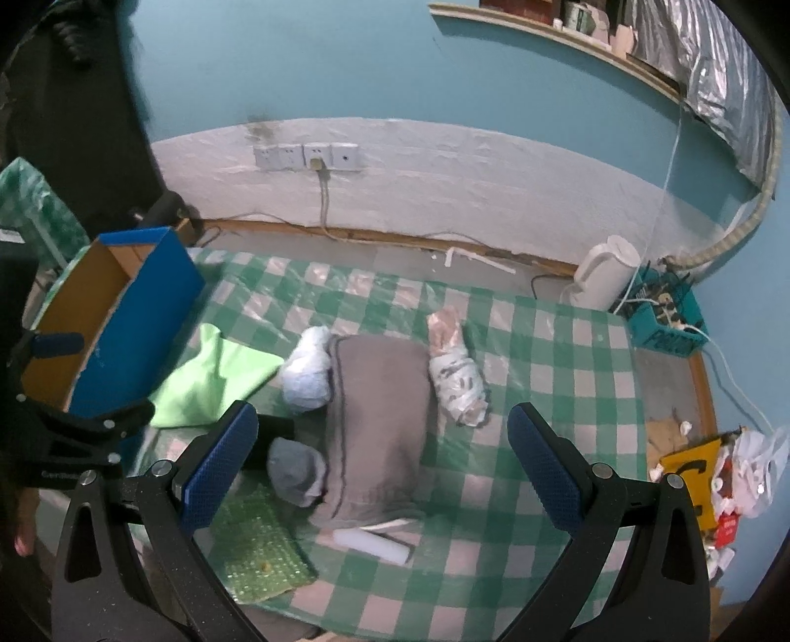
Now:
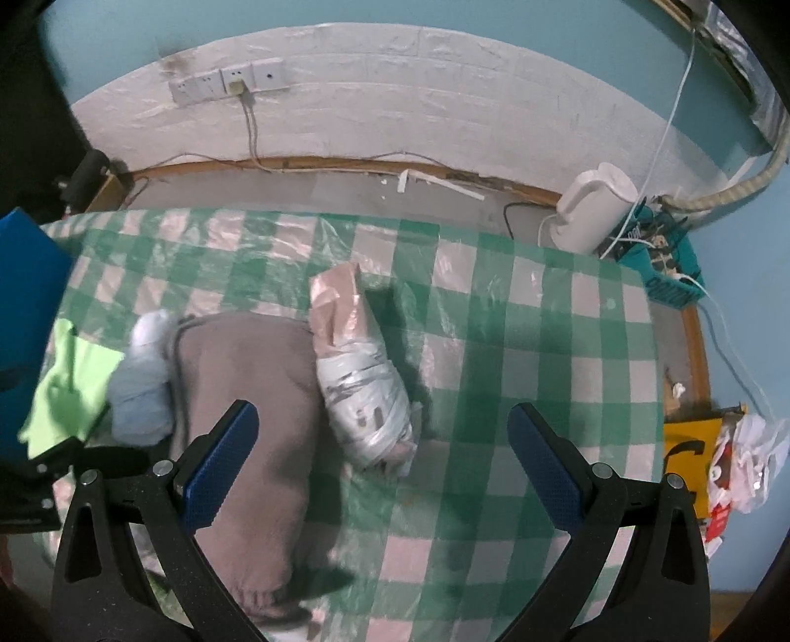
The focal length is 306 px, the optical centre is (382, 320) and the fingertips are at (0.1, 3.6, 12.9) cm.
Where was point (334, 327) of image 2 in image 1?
[444, 339]
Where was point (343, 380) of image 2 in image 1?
[451, 364]
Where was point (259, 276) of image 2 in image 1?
[386, 315]
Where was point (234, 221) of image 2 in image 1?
[366, 278]
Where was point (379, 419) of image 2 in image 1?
[470, 383]
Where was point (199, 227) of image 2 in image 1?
[339, 279]
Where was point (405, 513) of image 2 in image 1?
[476, 459]
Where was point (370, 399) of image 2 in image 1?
[466, 373]
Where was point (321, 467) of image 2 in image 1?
[429, 428]
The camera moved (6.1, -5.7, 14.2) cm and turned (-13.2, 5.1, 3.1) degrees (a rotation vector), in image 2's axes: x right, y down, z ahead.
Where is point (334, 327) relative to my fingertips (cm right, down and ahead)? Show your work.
Match in image 1: (444, 339)
Lens distortion: small
With the camera's turn undone = (444, 339) rotated by (13.2, -5.1, -3.1) degrees = (416, 266)
Parallax in x = 416 - 334 = 82 px
Pixels from centre = 416 - 382 = 34 px
Depth = (focal length · move right - pixels from centre · move ahead) / parallax = (306 · 6.1 - 34 · 14.2) / 82 = (1866.6 - 482.8) / 82 = 1383.8 / 82 = 16.9 cm
Right of the camera = (x - centre x) · depth / focal length = (334 - 382) · 16.9 / 306 = -2.7 cm
Down from the camera = (y - centre y) · depth / focal length = (327 - 320) · 16.9 / 306 = 0.4 cm
Offset = (right, down, depth) - fingertips = (-2.7, 0.4, 16.9) - (0.1, 3.6, 12.9) = (-2.8, -3.2, 4.0) cm
Would the fingertips close on that exact spot? no
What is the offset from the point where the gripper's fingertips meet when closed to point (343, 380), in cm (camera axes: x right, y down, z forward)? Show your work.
Match in image 1: (451, 364)
Lens distortion: small
With the camera's turn undone = (451, 364) rotated by (13.2, -5.1, -3.1) degrees = (423, 290)
Parallax in y = 290 - 380 = -90 px
Pixels from centre = 290 - 320 = -30 px
Depth = (focal length · move down - pixels from centre · move ahead) / parallax = (306 · (-5.7) - (-30) · 14.2) / (-90) = (-1744.2 - (-426)) / (-90) = -1318.2 / (-90) = 14.6 cm
Right of the camera = (x - centre x) · depth / focal length = (343 - 382) · 14.6 / 306 = -1.9 cm
Down from the camera = (y - centre y) · depth / focal length = (380 - 320) · 14.6 / 306 = 2.9 cm
Offset = (right, down, depth) - fingertips = (-1.9, 2.9, 14.6) - (0.1, 3.6, 12.9) = (-2.0, -0.7, 1.7) cm
Would the fingertips close on that exact spot? no
